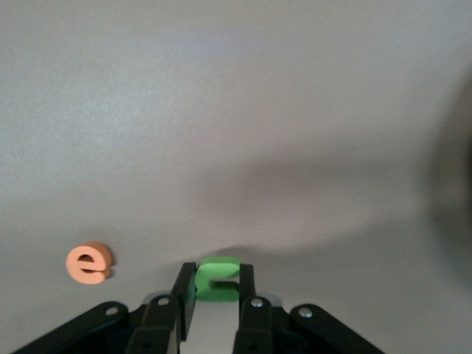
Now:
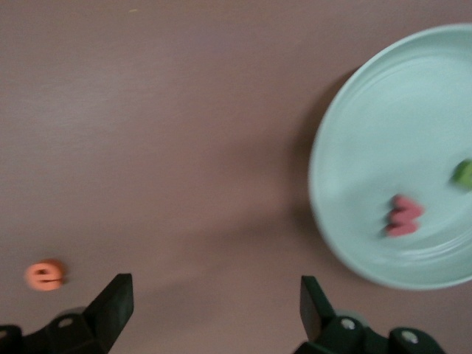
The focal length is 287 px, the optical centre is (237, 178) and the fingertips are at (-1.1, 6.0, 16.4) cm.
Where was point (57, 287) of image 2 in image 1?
[103, 281]
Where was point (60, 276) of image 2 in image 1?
[106, 267]
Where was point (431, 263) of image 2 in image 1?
out of view
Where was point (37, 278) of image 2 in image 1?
[80, 265]
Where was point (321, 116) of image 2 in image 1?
out of view
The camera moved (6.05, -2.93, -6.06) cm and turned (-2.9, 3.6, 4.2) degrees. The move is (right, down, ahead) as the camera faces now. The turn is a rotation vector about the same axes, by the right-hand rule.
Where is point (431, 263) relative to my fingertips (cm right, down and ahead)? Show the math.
Same point in image 1: out of view, so can't triangulate
Depth by eye ≈ 24.5 cm
Right of the camera ≈ 16.8 cm
Down from the camera ≈ 7.4 cm
From the fingertips = (right, down, depth) - fingertips = (16.8, 7.4, 24.5) - (-1.1, 6.0, 16.4) = (17.9, 1.4, 8.1) cm
Would closing now pinch that exact spot? no
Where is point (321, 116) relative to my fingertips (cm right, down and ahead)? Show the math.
Same point in image 1: out of view, so can't triangulate
Depth by eye ≈ 22.5 cm
Right of the camera = (x - centre x) × depth / focal length = (321 - 237) × 22.5 / 287 = 6.6 cm
Down from the camera = (y - centre y) × depth / focal length = (116 - 178) × 22.5 / 287 = -4.9 cm
From the fingertips = (right, down, depth) - fingertips = (6.6, -4.9, 22.5) - (-1.1, 6.0, 16.4) = (7.7, -10.9, 6.1) cm
Would closing now pinch that exact spot? no
